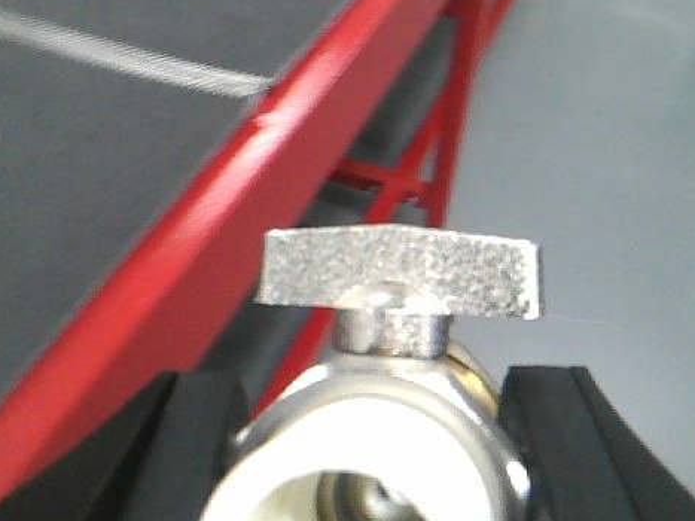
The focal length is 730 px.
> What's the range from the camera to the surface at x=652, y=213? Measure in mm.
About 1883 millimetres
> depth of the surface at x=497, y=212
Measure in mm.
About 1922 millimetres
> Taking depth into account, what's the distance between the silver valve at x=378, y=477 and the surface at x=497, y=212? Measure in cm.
About 187.5 centimetres
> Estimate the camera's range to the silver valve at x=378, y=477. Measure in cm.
About 9.5 centimetres
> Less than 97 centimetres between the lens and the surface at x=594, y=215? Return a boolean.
False
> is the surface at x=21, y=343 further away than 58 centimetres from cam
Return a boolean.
False
